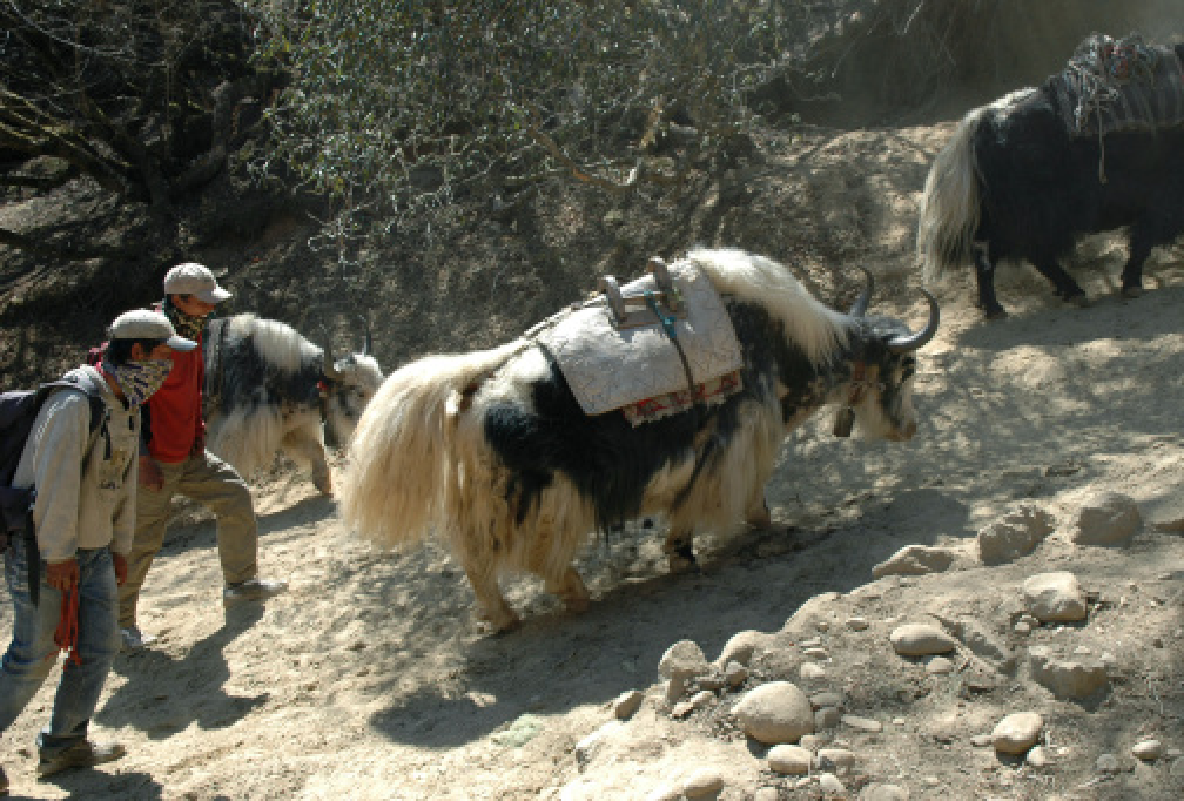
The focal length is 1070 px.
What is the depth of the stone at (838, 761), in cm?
238.7
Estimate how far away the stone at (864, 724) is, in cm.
252.3
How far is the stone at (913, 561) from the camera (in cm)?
339.6
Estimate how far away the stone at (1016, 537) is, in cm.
334.8
